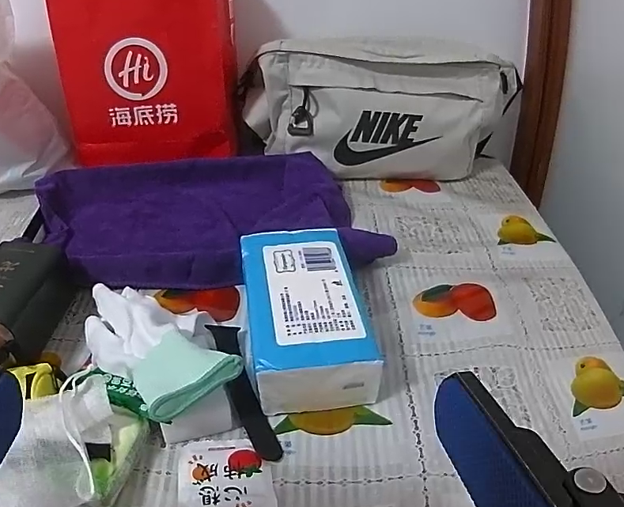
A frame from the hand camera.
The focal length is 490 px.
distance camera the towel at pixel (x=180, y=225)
Looks like 21.2 in.
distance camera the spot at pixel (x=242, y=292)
Looks like 18.1 in.
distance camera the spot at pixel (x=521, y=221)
Looks like 22.8 in.
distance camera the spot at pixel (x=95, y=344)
Looks like 14.0 in.
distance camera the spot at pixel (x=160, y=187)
Looks like 23.6 in.
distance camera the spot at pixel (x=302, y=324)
Looks like 13.7 in.
